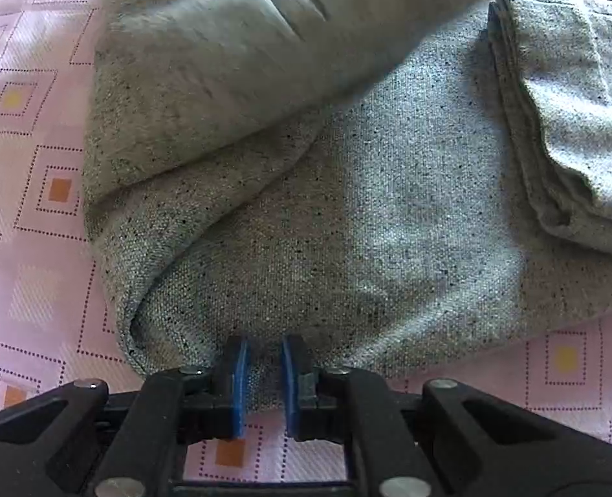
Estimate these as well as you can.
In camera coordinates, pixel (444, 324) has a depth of 15 centimeters.
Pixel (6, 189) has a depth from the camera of 17 centimeters.
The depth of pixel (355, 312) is 15 centimeters.
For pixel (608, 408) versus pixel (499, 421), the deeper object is pixel (608, 408).
